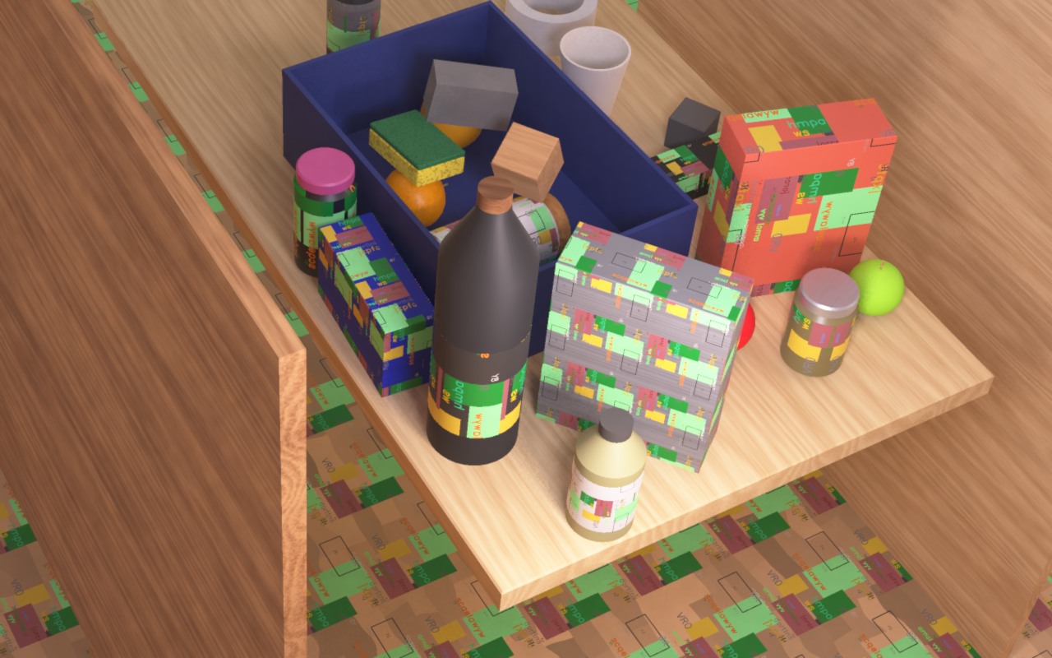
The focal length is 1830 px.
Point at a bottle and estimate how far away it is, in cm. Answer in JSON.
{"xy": [606, 478], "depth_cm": 160.4}
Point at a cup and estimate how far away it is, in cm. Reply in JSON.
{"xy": [596, 62], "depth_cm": 209.0}
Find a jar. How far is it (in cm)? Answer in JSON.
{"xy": [820, 322], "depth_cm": 177.4}
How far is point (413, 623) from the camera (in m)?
2.434
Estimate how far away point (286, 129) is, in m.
1.960
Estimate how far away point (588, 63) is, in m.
2.091
